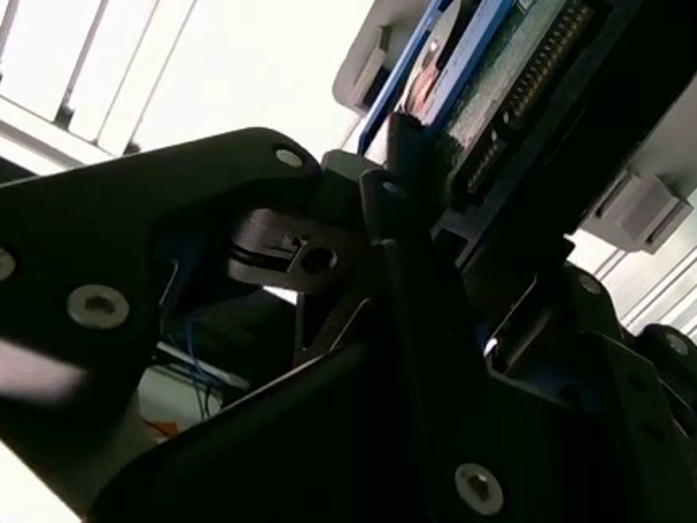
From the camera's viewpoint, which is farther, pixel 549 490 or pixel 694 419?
pixel 694 419

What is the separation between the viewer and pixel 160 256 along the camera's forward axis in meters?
0.09

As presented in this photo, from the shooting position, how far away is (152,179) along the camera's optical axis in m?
0.10

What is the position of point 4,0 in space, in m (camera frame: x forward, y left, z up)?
(0.332, 0.175, 0.133)

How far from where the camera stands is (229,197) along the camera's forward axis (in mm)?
100

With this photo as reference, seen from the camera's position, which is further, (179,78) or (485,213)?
(179,78)

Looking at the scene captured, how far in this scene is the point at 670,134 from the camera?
1.075 ft

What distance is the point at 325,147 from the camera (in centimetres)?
35.9

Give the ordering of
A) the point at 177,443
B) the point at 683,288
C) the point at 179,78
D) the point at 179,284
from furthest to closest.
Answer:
1. the point at 683,288
2. the point at 179,78
3. the point at 179,284
4. the point at 177,443

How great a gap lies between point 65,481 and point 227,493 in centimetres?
1.7

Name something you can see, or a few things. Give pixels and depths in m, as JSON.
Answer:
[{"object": "disk", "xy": [569, 24], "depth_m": 0.102}]

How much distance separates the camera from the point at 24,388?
7.1 cm

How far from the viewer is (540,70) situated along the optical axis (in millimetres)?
108

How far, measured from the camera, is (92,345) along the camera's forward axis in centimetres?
7.0

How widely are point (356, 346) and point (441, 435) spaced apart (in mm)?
21

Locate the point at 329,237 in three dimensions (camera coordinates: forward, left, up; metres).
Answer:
(0.113, 0.003, 0.004)

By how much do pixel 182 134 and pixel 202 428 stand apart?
317 mm

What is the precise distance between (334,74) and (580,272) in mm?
241
